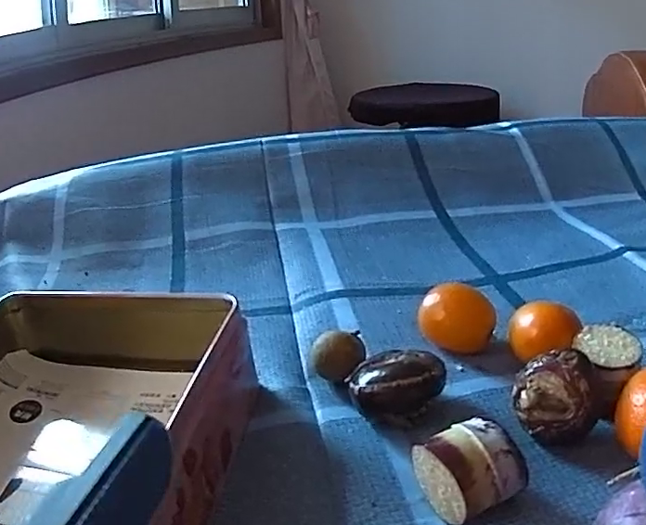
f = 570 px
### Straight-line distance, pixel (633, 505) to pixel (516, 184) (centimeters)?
Roughly 38 centimetres.

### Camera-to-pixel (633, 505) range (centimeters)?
Roughly 13 centimetres.

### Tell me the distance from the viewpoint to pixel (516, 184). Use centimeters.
Roughly 47 centimetres.

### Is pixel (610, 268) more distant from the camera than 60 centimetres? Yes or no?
No.

